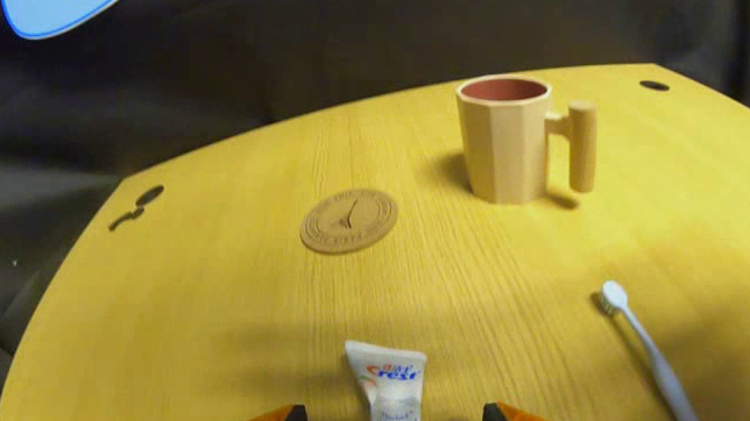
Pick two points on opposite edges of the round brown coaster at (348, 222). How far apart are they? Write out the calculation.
Actual span ≈ 9.5 cm
Opposite edges: (301, 237), (397, 205)
Span in pixels = √((397 - 301)² + (237 - 205)²) = 101 px
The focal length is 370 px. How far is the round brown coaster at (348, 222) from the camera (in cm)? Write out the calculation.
Distance = focal length · actual span / span in pixels = 370 · 9.5 / 101 = 34.8 cm
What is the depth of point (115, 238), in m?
0.410
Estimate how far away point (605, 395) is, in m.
0.171
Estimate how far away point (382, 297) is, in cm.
26.4
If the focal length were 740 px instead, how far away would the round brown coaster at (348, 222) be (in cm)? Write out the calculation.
Distance = focal length · actual span / span in pixels = 740 · 9.5 / 101 = 69.6 cm
